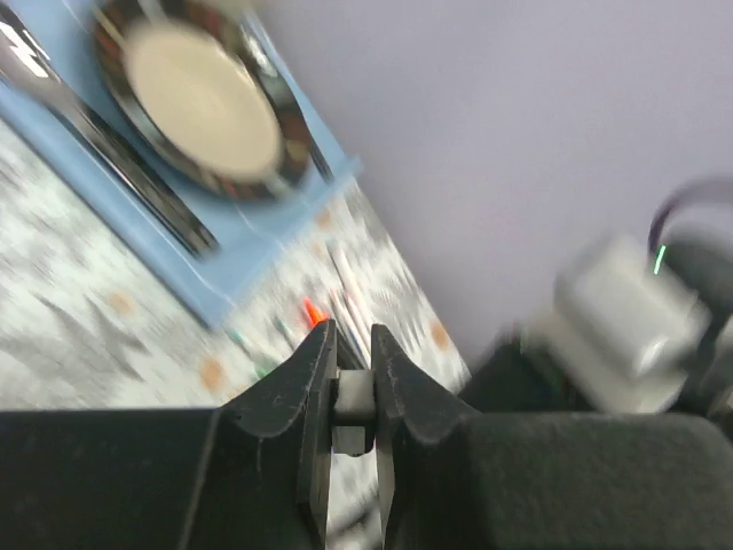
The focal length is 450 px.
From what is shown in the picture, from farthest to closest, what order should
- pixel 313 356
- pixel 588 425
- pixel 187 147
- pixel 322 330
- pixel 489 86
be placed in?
1. pixel 489 86
2. pixel 187 147
3. pixel 322 330
4. pixel 313 356
5. pixel 588 425

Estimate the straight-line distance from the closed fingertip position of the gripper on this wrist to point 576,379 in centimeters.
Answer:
9.7

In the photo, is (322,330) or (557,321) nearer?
(322,330)

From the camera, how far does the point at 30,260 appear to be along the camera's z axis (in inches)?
10.47

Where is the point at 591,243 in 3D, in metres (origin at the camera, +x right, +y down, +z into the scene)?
(0.284, -0.043, 0.542)

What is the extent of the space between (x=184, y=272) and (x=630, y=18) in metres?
0.488

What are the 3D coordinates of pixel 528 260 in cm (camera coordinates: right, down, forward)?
(22.2, -2.4, 58.2)

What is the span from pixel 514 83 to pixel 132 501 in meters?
0.570

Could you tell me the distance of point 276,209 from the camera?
17.30 inches

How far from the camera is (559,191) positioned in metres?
0.534

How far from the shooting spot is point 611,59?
462 mm

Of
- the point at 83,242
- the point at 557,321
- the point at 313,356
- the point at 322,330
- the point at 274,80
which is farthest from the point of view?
the point at 274,80

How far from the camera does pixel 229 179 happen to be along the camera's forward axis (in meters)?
0.390

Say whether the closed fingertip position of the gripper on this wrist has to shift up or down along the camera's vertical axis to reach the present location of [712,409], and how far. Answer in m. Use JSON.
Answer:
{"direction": "down", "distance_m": 0.046}

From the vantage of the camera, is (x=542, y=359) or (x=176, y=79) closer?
(x=542, y=359)

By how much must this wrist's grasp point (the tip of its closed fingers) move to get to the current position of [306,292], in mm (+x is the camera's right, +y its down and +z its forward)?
(-49, -5, 290)

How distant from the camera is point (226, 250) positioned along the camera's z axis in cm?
37.6

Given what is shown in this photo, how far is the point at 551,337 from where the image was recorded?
187 millimetres

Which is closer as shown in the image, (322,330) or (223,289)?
(322,330)

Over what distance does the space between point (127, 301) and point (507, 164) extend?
0.446 m

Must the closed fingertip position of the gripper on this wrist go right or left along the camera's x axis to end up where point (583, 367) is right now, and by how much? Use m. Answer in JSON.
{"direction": "right", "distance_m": 0.091}

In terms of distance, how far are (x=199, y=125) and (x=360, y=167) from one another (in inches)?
10.60

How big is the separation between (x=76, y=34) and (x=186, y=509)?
423 millimetres

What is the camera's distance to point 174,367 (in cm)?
30.9

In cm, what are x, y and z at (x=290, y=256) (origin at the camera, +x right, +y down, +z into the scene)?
(-6.6, -2.3, 44.1)

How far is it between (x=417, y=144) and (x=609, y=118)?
221mm

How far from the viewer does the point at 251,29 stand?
0.525 metres
